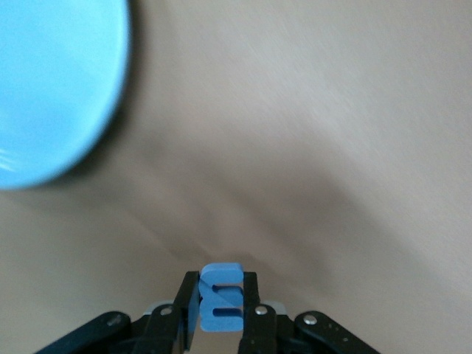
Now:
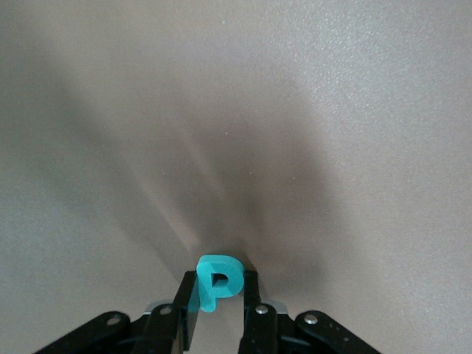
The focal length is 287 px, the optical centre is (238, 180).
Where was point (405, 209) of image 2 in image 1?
hidden
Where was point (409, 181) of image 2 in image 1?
hidden
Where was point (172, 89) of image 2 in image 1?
[39, 310]
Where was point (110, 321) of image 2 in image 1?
on the gripper
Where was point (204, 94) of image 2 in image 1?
[55, 308]
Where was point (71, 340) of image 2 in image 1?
on the gripper
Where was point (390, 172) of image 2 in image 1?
hidden
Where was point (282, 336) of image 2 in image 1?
on the gripper
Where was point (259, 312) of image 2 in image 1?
on the gripper
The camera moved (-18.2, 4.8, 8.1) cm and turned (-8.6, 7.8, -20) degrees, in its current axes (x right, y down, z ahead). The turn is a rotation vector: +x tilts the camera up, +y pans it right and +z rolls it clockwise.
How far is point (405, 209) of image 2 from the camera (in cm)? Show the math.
Same point in image 1: hidden, so can't triangulate
Depth: about 13.5 cm
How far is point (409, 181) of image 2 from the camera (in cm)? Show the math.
Same point in image 1: hidden, so can't triangulate
Depth: about 13.1 cm
